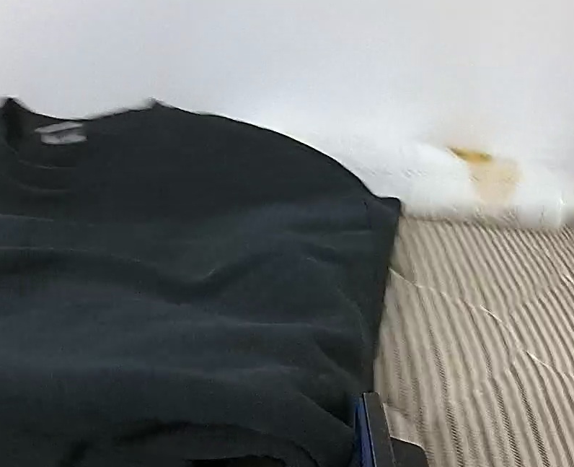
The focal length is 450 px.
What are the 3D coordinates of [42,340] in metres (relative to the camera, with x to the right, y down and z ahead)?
(-0.109, 0.043, 0.171)

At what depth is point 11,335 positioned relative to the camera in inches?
6.90

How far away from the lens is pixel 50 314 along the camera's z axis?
192 millimetres

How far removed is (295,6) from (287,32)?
0.083 ft

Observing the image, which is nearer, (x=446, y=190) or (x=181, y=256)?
(x=181, y=256)

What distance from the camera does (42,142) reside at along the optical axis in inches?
13.11

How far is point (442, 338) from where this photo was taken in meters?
0.215

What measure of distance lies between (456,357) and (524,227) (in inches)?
7.20

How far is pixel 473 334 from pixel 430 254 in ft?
0.230

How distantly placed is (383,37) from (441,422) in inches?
12.93

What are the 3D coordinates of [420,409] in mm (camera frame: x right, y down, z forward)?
(58, 77, 178)

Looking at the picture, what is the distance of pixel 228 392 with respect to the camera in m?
0.109

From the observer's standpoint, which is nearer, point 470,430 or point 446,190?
point 470,430

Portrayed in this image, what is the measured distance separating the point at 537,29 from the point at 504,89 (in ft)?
0.249

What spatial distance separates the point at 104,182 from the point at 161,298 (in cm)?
13.9

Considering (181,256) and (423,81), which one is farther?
(423,81)

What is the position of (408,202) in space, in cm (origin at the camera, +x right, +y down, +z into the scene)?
(9.4, -2.5, 33.7)

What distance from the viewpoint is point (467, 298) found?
0.243 meters

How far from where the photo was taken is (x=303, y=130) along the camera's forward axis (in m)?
0.401

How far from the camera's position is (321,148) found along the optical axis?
37.0cm

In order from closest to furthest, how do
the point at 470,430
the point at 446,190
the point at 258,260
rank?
the point at 470,430
the point at 258,260
the point at 446,190

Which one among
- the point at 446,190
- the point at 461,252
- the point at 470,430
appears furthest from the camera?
the point at 446,190

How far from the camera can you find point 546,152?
1.374 ft
